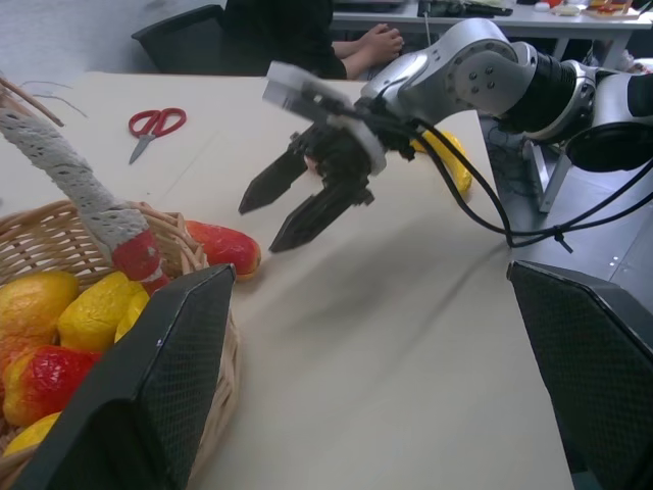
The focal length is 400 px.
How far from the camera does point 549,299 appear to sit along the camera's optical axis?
3.38 inches

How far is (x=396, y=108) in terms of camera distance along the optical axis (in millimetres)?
322

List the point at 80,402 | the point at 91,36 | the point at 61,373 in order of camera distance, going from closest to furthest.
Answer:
the point at 80,402 < the point at 61,373 < the point at 91,36

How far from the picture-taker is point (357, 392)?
0.295 metres

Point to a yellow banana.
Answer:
(448, 162)

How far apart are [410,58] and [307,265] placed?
20.5cm

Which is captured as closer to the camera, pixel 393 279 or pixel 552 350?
pixel 552 350

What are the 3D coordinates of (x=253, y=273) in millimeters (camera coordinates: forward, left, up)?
(373, 65, -22)

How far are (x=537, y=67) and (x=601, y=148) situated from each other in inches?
3.28

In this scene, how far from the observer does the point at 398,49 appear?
40.60 inches

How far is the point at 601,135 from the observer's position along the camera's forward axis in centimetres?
30.7

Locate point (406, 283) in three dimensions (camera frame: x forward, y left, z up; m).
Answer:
(0.373, -0.076, -0.032)

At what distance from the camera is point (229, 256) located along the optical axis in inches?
13.77

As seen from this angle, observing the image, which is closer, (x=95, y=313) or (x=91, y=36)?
(x=95, y=313)

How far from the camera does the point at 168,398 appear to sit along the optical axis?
64 millimetres

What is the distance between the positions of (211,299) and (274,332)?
25.9cm

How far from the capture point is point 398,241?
1.359 feet

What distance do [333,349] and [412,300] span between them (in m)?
0.087
